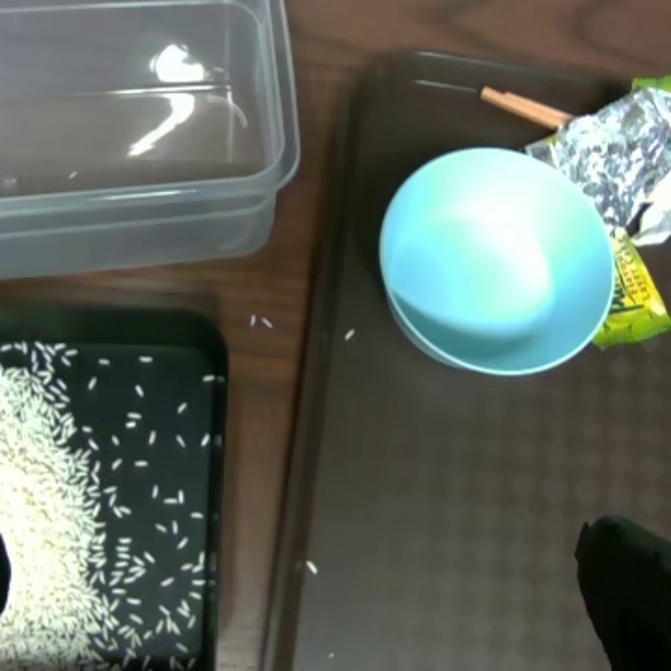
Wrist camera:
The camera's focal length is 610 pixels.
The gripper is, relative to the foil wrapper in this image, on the left.
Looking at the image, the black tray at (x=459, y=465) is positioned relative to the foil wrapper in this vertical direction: down.
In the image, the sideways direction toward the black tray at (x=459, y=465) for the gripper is right.
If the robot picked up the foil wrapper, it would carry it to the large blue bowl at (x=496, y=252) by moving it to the left in the frame.
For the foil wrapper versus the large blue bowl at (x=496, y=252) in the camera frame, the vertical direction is up.
